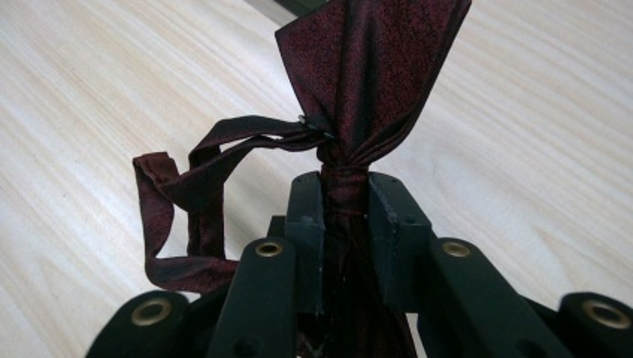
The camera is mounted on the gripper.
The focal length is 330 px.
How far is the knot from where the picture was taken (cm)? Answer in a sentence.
In camera coordinates, the knot has a depth of 9.6 cm.
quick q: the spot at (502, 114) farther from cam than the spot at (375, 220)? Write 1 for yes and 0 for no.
1
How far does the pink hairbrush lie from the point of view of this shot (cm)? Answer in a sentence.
This photo doesn't show any pink hairbrush.
